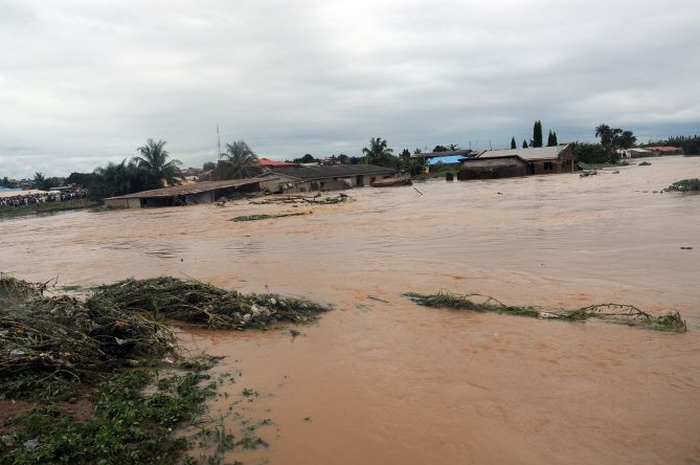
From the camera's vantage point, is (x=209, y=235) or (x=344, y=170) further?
(x=344, y=170)

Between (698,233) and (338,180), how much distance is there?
3454cm

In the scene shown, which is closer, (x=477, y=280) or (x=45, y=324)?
(x=45, y=324)

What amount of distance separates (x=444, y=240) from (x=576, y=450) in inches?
407

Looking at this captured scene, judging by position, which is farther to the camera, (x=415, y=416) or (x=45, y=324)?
(x=45, y=324)

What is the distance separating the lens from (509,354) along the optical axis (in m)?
5.62

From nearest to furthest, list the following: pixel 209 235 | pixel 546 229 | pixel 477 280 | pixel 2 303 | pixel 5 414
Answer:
pixel 5 414
pixel 2 303
pixel 477 280
pixel 546 229
pixel 209 235

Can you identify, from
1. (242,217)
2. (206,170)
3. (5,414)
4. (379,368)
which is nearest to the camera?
(5,414)

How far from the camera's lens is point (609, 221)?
1518 cm

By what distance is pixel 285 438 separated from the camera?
4.06 meters

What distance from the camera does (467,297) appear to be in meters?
7.85

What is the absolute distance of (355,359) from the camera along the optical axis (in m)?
5.74

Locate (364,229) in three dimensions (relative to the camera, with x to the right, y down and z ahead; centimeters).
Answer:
(51, -9, 1742)

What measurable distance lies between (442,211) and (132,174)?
33613 mm

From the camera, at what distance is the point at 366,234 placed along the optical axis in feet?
53.6

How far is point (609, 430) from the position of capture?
13.0 feet

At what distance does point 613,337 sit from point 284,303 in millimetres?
4371

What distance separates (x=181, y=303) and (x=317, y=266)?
4.36 meters

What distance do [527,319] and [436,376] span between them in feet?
7.14

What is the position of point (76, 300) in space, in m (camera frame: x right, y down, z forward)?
(-3.64, 0.90, 6.68)

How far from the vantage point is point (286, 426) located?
424 centimetres

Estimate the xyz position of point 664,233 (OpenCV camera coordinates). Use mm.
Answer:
(7916, 13, 12577)

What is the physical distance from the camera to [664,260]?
965 centimetres
